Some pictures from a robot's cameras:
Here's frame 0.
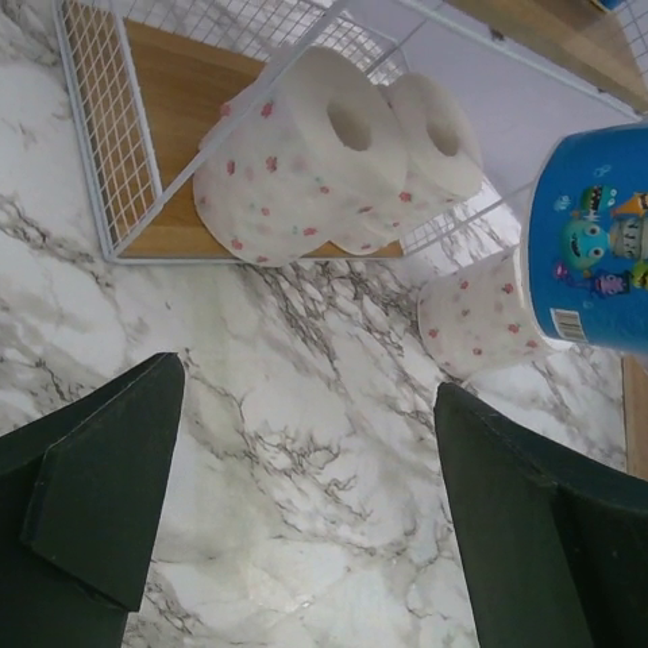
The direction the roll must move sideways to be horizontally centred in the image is left.
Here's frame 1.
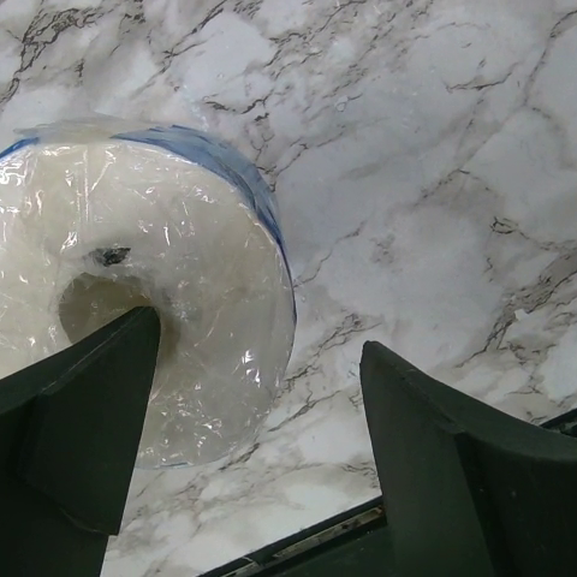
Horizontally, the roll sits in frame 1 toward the left.
